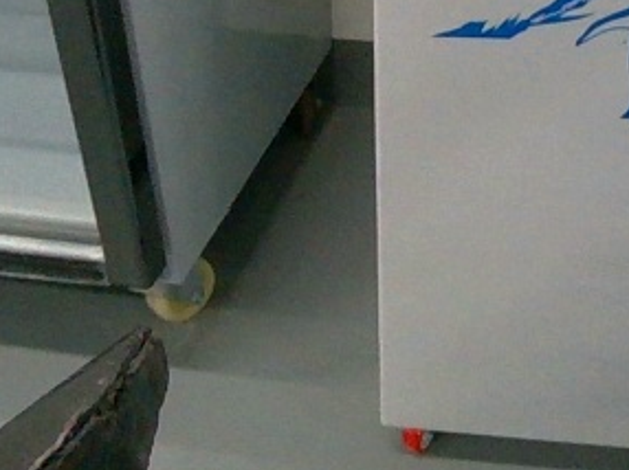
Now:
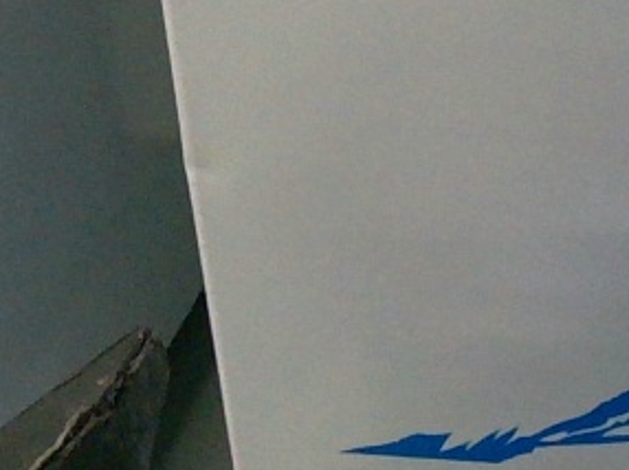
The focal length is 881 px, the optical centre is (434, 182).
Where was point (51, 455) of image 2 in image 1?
on the gripper
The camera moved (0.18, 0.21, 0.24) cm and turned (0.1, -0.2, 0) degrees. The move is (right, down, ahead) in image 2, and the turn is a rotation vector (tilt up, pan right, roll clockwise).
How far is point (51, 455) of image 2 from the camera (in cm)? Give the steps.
Same point in image 1: it moves with the camera, so can't triangulate
Depth by eye ≈ 7.5 cm
